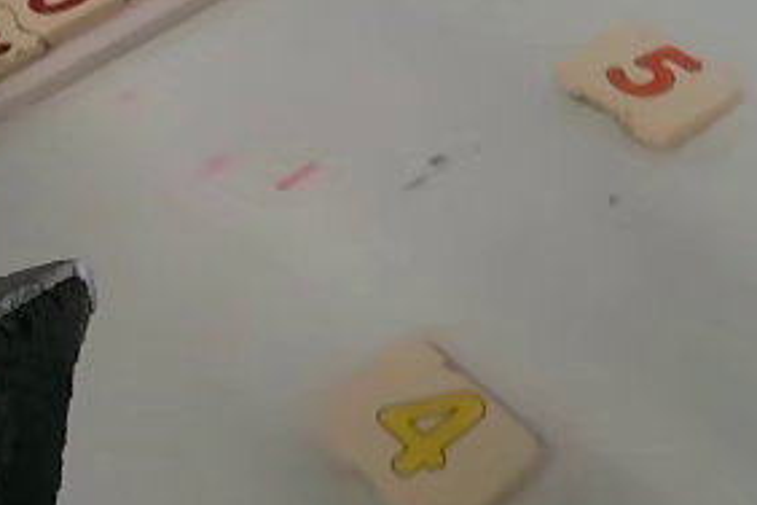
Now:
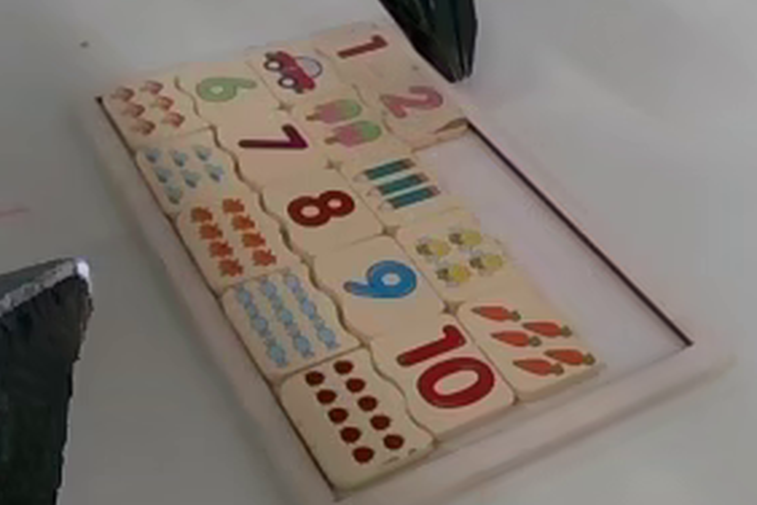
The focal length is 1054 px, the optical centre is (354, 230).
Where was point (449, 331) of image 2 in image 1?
out of view
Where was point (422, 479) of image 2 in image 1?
[33, 74]
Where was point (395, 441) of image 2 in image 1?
[4, 48]
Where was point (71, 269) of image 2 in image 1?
on the gripper
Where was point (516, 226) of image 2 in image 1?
out of view
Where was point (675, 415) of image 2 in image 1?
out of view
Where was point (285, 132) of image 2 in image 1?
out of view
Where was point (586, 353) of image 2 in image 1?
out of view
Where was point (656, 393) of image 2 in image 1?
out of view
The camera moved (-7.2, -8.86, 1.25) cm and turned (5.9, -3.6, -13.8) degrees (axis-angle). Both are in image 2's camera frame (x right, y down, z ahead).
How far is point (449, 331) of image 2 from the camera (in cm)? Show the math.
In image 1: out of view, so can't triangulate
Depth by eye: about 29.0 cm
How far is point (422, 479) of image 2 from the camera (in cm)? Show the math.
In image 1: (33, 74)
Lens distortion: small
With the camera's turn undone = (33, 74) rotated by (-5.9, 3.6, 13.8) degrees = (139, 122)
Disparity in y = 122 - 479 = -357 px
Pixels from centre = 122 - 230 = -108 px
Depth = (focal length * move down - pixels from centre * move ahead) / disparity = (1054 * (-8.86) - (-108) * 1.25) / (-357) = (-9338.44 - (-135)) / (-357) = -9203.44 / (-357) = 25.8 cm
